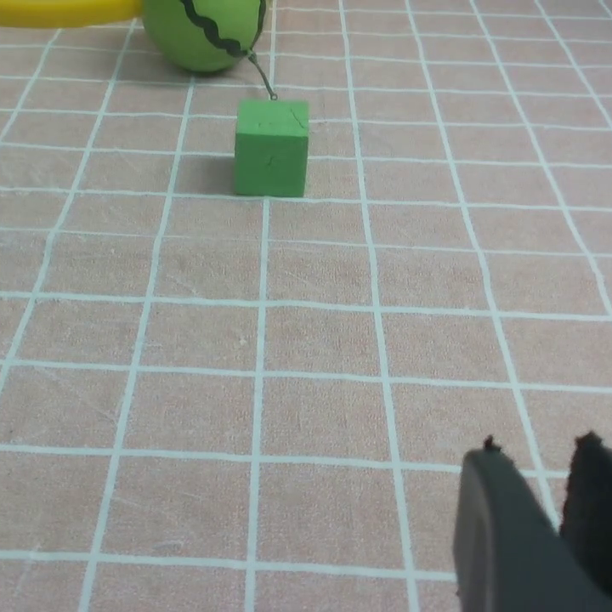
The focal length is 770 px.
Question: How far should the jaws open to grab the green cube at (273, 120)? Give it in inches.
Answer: approximately 1.4 in

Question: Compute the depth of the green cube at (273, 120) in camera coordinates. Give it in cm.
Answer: approximately 37.6 cm

